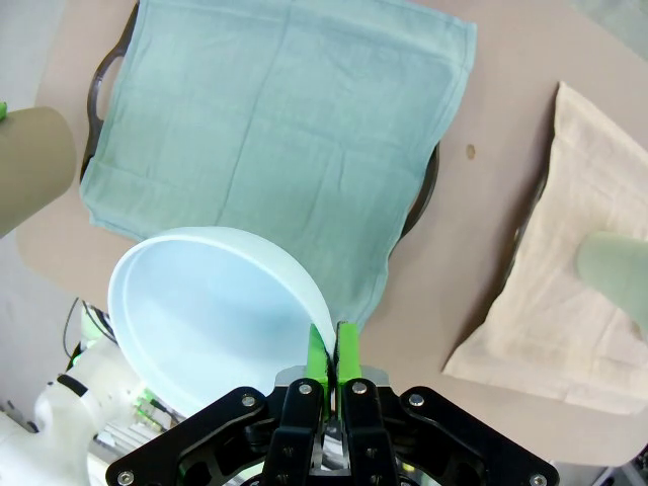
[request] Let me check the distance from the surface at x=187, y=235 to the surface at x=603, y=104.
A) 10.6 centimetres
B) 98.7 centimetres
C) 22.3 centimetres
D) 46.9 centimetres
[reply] D
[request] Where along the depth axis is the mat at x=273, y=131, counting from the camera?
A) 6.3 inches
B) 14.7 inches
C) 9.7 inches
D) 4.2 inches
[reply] B
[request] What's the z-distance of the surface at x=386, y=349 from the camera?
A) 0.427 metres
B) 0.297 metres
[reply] A
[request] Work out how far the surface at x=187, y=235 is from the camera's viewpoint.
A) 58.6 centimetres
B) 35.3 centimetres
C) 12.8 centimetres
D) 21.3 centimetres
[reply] C
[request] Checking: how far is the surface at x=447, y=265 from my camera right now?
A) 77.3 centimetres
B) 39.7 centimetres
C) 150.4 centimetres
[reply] B
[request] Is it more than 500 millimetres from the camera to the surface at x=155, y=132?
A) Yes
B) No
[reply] B
